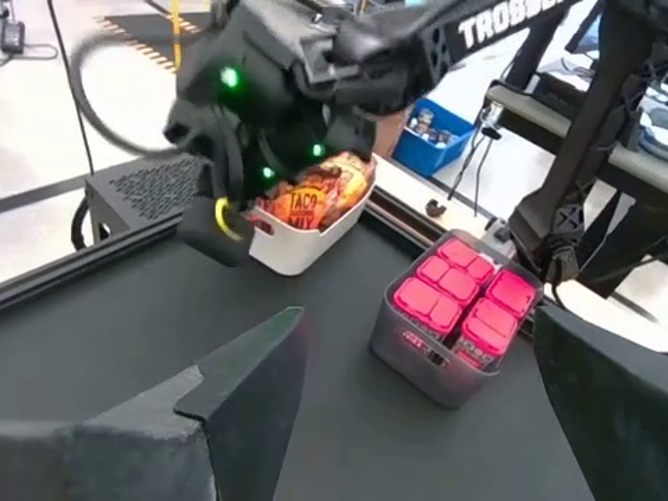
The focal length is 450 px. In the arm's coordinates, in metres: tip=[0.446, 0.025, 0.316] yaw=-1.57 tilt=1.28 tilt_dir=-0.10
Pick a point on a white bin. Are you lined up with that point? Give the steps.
White bin: pixel (291, 244)
Where the gripper would land, going straight down: below the image
Offset right in the image ≈ -0.028 m
Offset up in the image ≈ 0.332 m
Image right, in the arm's axes = (cos(yaw), sin(yaw)) = (cos(-1.57), sin(-1.57)) = (0.001, -1.000)
Image up, in the arm's axes = (-sin(yaw), cos(yaw)) = (1.000, 0.001)
Move = offset right · image right + offset up · image up = -0.028 · (0.001, -1.000) + 0.332 · (1.000, 0.001) = (0.332, 0.028) m
New position = tip + move = (0.446, 0.025) + (0.332, 0.028) = (0.778, 0.053) m
Length of the move = √(0.332² + 0.028²) = 0.333 m
Lined up (within 0.02 m)? 0.333 ≥ 0.02, so no
